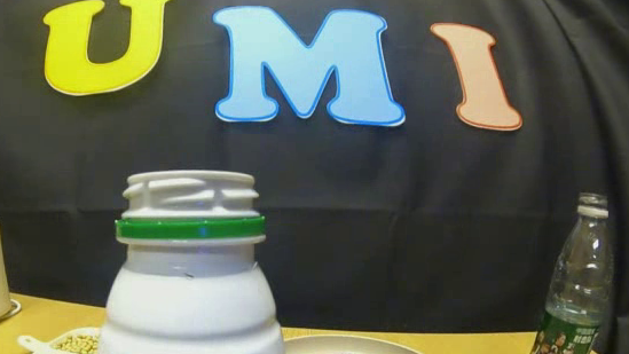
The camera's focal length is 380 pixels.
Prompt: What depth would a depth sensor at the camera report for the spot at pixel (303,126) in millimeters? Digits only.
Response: 684

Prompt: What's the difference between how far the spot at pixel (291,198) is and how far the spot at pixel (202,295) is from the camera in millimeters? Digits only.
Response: 594

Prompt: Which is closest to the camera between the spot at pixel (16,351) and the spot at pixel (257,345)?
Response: spot at pixel (257,345)

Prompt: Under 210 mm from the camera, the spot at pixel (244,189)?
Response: Yes

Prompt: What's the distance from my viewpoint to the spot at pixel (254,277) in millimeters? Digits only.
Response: 88

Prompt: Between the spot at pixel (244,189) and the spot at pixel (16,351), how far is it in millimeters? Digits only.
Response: 424

